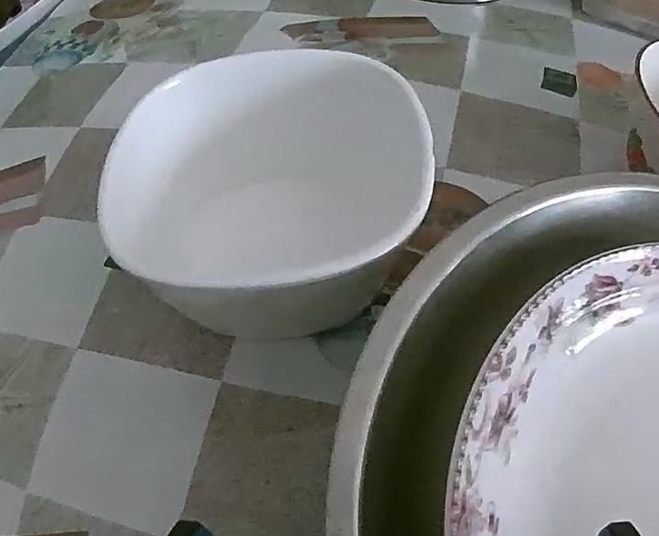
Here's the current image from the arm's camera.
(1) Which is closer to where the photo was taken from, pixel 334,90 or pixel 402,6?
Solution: pixel 334,90
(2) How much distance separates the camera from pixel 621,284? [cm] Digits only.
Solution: 15.9
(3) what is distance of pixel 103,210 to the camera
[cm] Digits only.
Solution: 17.1
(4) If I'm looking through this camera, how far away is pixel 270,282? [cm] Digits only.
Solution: 15.4
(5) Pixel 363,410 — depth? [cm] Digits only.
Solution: 12.9
